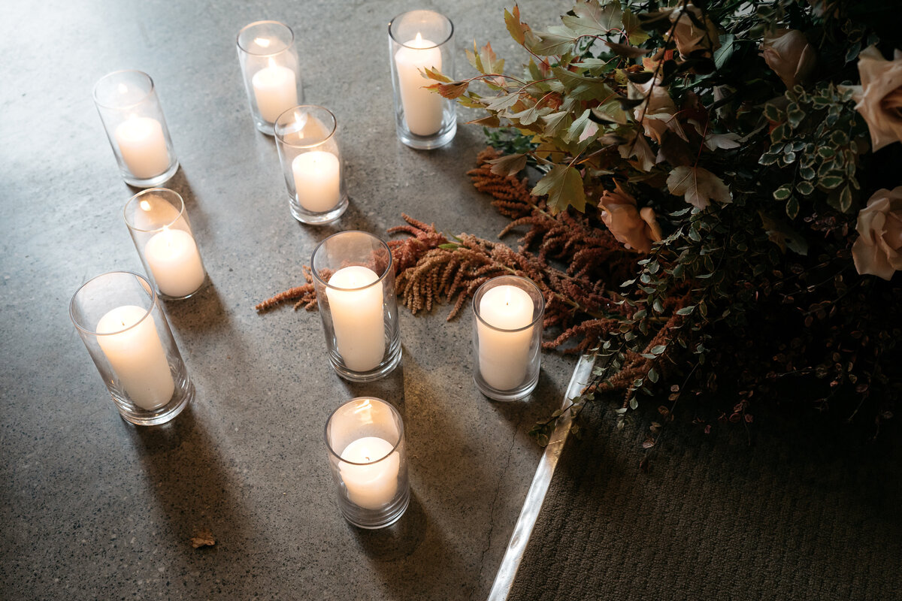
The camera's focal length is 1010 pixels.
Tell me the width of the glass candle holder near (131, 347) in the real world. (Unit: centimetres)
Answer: 8.5 cm
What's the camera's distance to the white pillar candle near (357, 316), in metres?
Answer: 1.074 m
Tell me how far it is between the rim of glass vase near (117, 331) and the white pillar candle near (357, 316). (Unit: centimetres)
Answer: 24.2 cm
